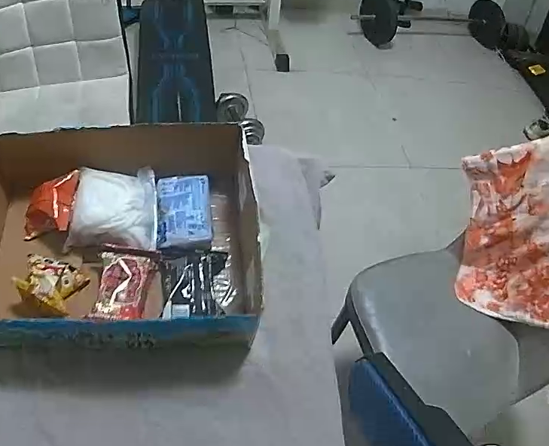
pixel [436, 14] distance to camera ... 2.540 metres
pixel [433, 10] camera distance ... 2.528 metres
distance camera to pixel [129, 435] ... 0.450 metres
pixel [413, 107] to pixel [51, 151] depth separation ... 1.491 metres
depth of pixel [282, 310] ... 0.569 metres
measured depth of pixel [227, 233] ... 0.610 metres
